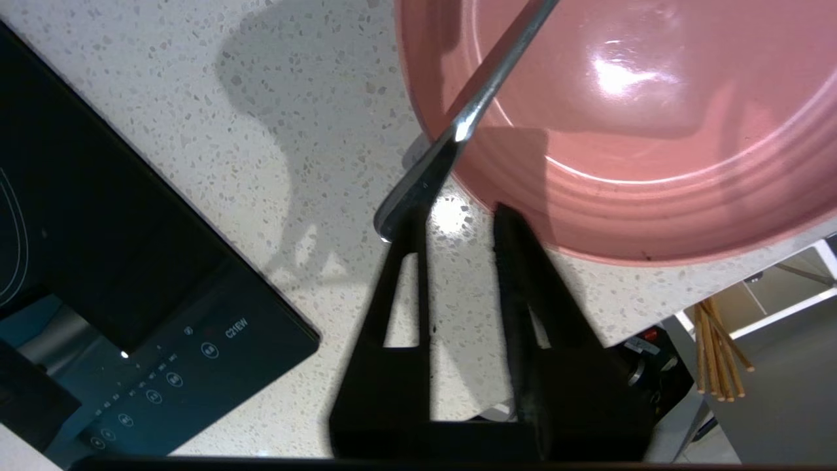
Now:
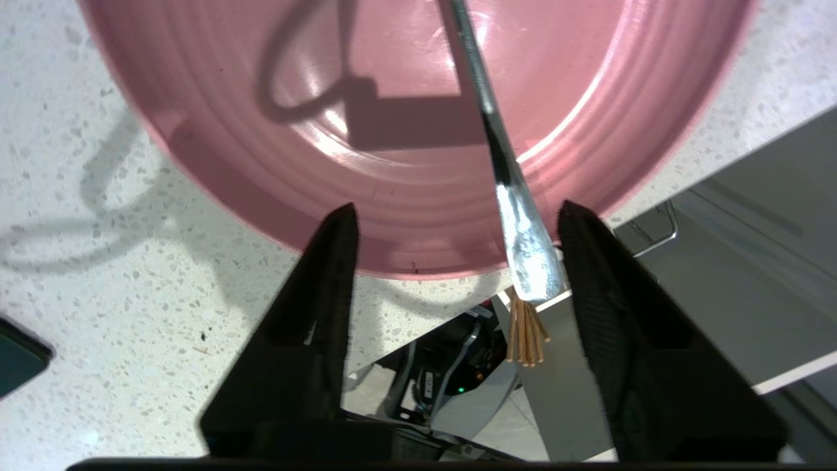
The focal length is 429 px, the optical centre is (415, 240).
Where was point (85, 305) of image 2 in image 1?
[348, 299]
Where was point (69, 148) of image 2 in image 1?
[355, 172]
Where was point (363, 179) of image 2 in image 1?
[588, 180]
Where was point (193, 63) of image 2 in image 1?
[458, 94]
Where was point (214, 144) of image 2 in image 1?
[471, 156]
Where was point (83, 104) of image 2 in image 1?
[368, 138]
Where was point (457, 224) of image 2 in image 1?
[683, 215]
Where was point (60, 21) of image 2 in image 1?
[363, 79]
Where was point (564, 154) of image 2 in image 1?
[805, 137]
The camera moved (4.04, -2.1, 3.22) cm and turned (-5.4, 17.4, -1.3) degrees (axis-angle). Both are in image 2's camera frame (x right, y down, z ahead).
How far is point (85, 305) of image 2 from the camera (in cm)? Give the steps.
Match in image 1: (348, 299)
Lens distortion: small
Corrected for the turn = (348, 299) rotated by (5.4, -17.4, 1.3) degrees = (203, 259)
Disparity in x = 203 - 85 = 118 px
Pixels from centre = 203 - 415 = -212 px
Depth = (focal length × move right - pixels from centre × move ahead) / disparity = (429 × 4.04 - (-212) × 3.22) / 118 = (1733.16 - (-682.64)) / 118 = 2415.8 / 118 = 20.5 cm
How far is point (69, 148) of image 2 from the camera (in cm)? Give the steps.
Match in image 1: (355, 172)
Lens distortion: small
Corrected for the turn = (355, 172) rotated by (5.4, -17.4, 1.3) degrees = (211, 118)
Disparity in x = 211 - 69 = 142 px
Pixels from centre = 211 - 415 = -204 px
Depth = (focal length × move right - pixels from centre × move ahead) / disparity = (429 × 4.04 - (-204) × 3.22) / 142 = (1733.16 - (-656.88)) / 142 = 2390.04 / 142 = 16.8 cm
